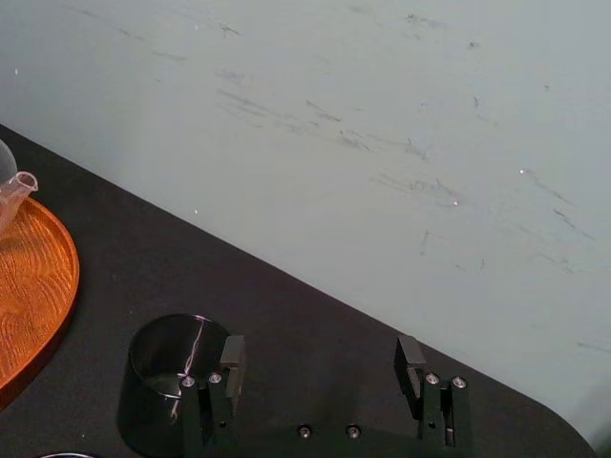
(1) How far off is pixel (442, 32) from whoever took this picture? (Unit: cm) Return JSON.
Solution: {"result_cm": 30.8}
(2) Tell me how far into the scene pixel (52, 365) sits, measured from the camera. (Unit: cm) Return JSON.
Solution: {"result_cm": 24.7}
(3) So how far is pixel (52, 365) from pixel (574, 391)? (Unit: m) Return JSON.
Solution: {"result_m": 0.470}
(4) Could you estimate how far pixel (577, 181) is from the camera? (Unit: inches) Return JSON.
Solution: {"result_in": 12.3}
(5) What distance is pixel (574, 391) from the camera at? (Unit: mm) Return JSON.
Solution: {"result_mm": 384}
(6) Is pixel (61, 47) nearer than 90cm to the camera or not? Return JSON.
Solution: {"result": true}
